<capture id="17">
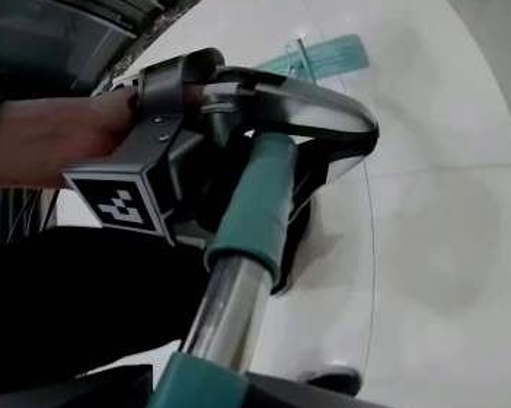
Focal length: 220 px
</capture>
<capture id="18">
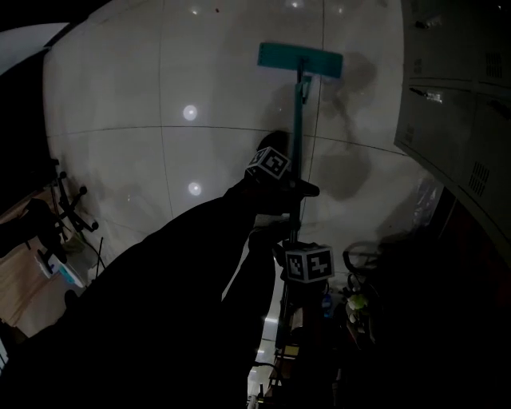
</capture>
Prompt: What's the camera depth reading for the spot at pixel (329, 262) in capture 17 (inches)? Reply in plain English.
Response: Roughly 21.1 in.

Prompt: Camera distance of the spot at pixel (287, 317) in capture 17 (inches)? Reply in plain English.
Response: The spot at pixel (287, 317) in capture 17 sits about 21.8 in away.

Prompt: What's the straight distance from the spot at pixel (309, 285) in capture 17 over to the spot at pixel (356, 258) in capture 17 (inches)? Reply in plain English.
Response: I get 5.1 in.

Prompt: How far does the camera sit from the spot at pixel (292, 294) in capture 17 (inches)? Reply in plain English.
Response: Close to 22.1 in.

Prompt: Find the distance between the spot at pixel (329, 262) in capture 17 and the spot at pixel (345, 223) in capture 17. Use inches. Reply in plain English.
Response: Just about 3.8 in.

